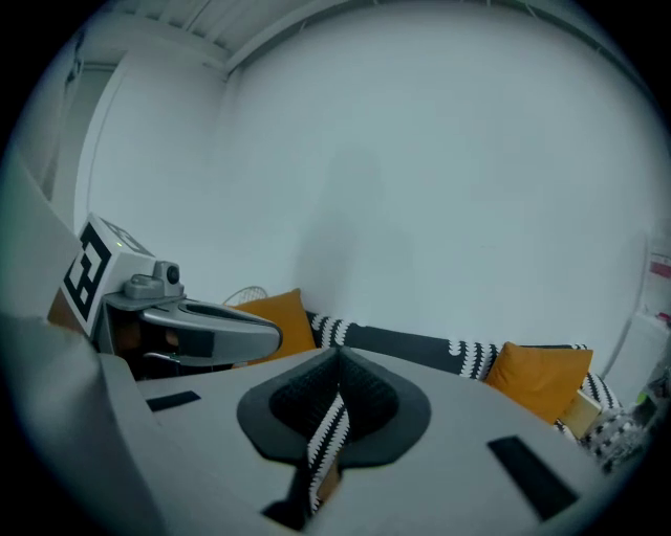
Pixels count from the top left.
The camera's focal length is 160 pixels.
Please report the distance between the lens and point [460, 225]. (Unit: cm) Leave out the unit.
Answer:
50.0
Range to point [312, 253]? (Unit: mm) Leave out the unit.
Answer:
788
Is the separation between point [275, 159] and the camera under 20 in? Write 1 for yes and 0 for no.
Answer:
0
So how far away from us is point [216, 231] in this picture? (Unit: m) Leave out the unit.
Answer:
1.085
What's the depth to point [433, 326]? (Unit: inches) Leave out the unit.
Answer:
23.4
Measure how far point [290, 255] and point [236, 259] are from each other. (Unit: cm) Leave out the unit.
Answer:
51.3
